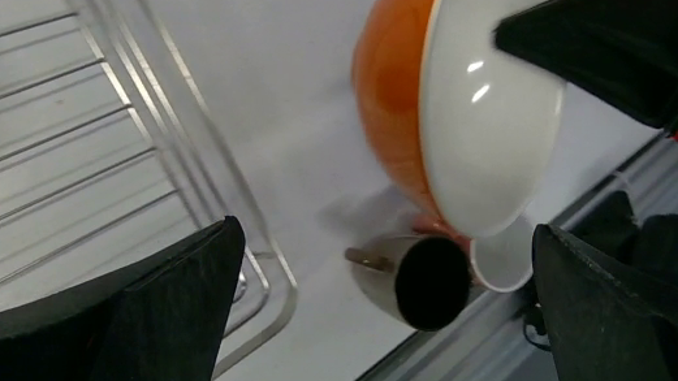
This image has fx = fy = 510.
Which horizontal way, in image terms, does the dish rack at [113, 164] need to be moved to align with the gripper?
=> right
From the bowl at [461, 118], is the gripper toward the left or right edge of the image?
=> left
